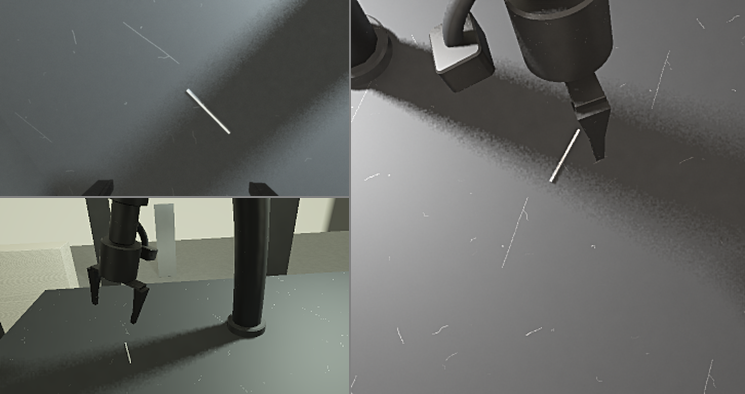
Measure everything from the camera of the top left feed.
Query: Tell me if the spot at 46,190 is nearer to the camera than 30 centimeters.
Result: no
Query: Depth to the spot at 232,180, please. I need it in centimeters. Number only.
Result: 21.5
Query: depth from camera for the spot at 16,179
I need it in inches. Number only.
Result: 16.8
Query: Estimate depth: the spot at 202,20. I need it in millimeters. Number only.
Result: 177
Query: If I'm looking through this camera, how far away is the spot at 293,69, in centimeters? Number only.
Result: 16.8
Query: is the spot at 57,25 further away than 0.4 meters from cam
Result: no
